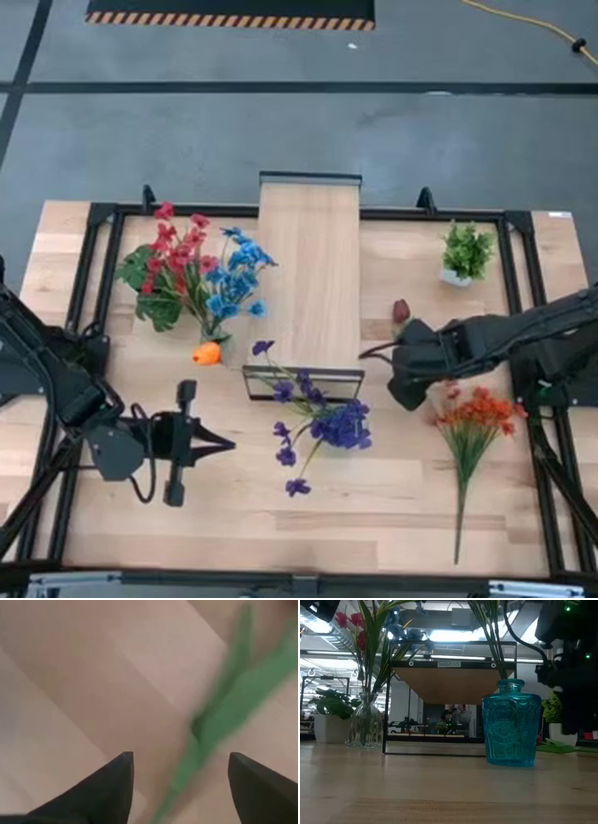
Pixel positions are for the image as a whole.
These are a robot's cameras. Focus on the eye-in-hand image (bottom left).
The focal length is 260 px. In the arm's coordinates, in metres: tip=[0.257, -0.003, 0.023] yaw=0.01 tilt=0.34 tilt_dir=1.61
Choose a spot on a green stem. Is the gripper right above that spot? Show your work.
Green stem: at (222, 724)
Where the gripper would land: (177, 753)
Gap right in the picture ~ 0.024 m
Gap up in the picture ~ 0.016 m
Picture right, in the arm's axes = (cos(yaw), sin(yaw)) = (cos(0.01), sin(0.01)) = (1.000, 0.010)
Picture up, in the arm's axes = (-sin(yaw), cos(yaw)) = (-0.010, 1.000)
Move = gap right * picture right + gap up * picture up = 0.024 * (1.000, 0.010) + 0.016 * (-0.010, 1.000) = (0.024, 0.016) m
Goal = tip + move = (0.257, -0.003) + (0.024, 0.016) = (0.281, 0.013) m
Distance to move = sqrt(0.024**2 + 0.016**2) = 0.029 m
Lined up (within 0.02 m)? 0.029 >= 0.02, so no
